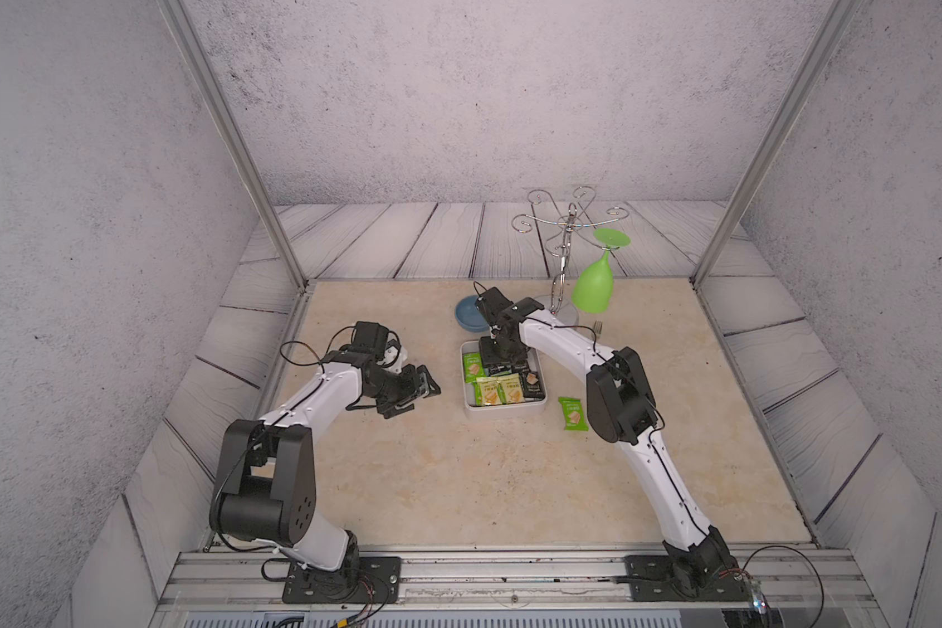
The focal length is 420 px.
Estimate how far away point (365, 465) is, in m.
0.891
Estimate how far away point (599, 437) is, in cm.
67.5
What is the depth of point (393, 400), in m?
0.795
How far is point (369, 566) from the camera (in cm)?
75.8
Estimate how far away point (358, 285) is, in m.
1.245
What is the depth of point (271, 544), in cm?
49.2
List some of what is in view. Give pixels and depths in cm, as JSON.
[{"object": "white plastic storage box", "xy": [536, 409], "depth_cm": 95.5}, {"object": "blue ceramic bowl", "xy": [469, 314], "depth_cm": 113.6}, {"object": "pale yellow cookie packet", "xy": [509, 386], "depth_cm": 97.1}, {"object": "chrome wine glass rack", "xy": [566, 224], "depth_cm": 90.5}, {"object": "yellow-green cookie packet", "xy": [491, 394], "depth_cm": 95.9}, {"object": "green cookie packet in box", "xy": [473, 364], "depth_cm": 101.2}]
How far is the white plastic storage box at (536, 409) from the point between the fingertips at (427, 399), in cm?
24.9
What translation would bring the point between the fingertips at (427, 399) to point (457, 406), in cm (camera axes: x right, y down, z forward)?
6.0, 3.2, 7.9
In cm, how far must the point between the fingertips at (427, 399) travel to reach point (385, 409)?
10.8
